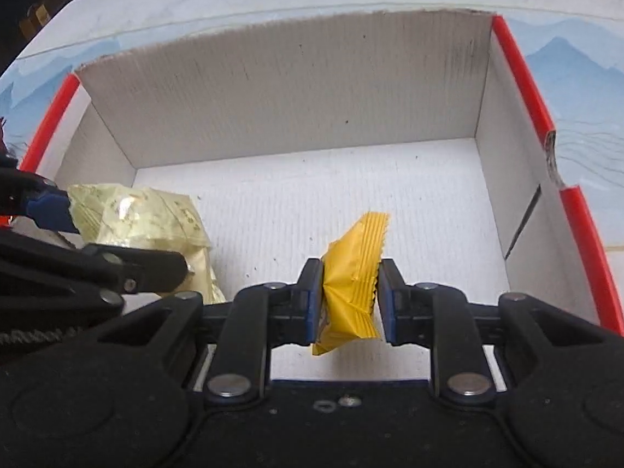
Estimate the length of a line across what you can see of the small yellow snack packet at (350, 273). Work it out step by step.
True size ≈ 4.5 cm
Edges: (345, 343), (355, 221)
Size in pixels = √((355 - 345)² + (343 - 221)²) = 122 px
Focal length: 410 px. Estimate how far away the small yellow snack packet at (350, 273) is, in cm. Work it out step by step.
Distance from the camera = focal length × true size / size in pixels = 410 × 4.5 / 122 = 15.1 cm
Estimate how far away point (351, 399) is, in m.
0.05
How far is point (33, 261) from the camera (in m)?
0.09
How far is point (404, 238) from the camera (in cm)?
25.0
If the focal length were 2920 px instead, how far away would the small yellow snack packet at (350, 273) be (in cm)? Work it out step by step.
Distance from the camera = focal length × true size / size in pixels = 2920 × 4.5 / 122 = 107.7 cm
